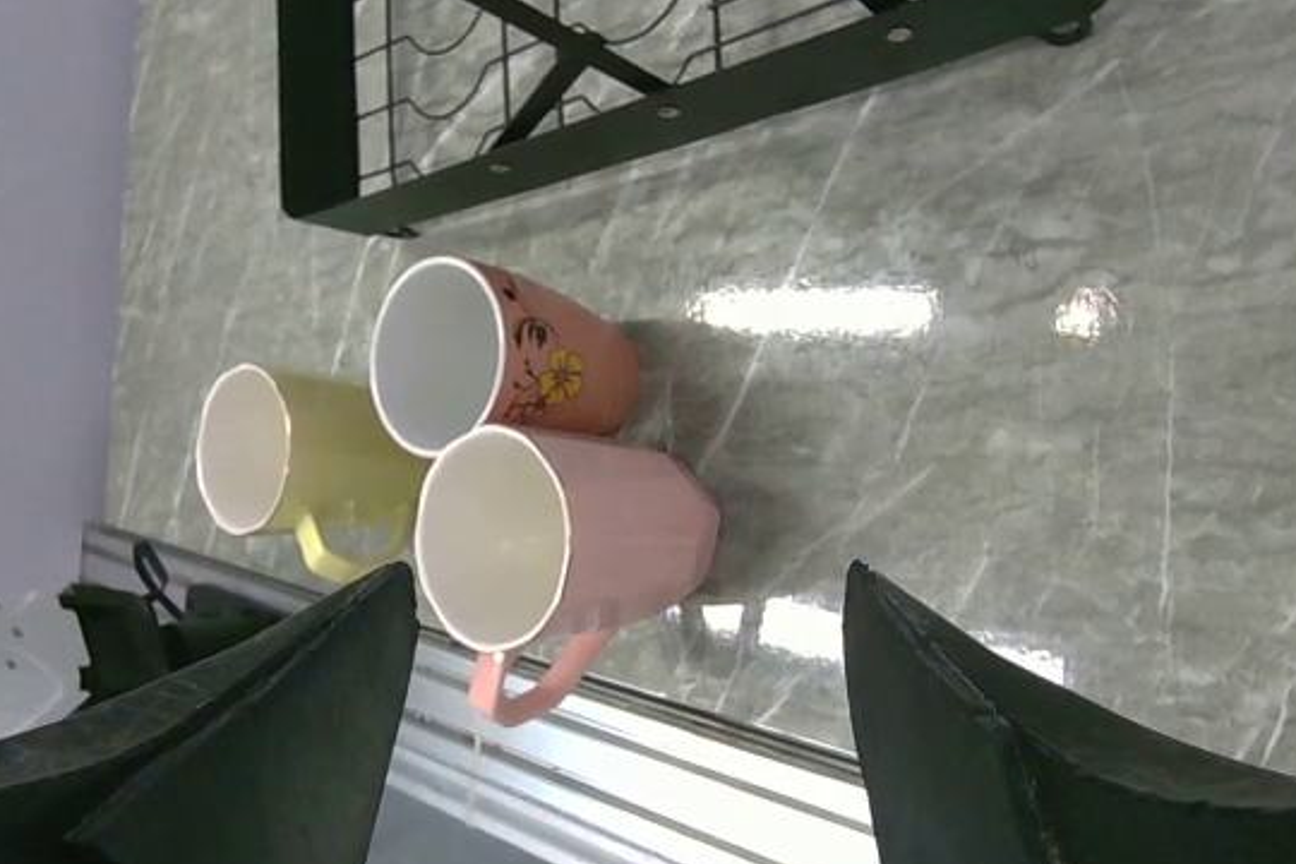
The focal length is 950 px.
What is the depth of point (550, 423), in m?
0.388
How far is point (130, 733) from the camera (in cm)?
8.2
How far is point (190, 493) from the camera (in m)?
0.701
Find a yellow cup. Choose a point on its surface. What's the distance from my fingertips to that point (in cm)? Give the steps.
Where the fingertips would meet: at (623, 589), depth: about 14.9 cm
Yellow cup: at (291, 466), depth: about 42.6 cm
Ahead = object depth - fingertip depth = 42.6 - 14.9 = 27.7 cm
Right of the fingertips: about -16.0 cm
Down from the fingertips: about -2.1 cm
Straight-line distance = sqrt(ahead^2 + right^2 + down^2) = sqrt(27.7^2 + (-16.0)^2 + (-2.1)^2) = 32.1 cm
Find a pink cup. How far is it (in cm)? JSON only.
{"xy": [570, 536], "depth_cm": 32.0}
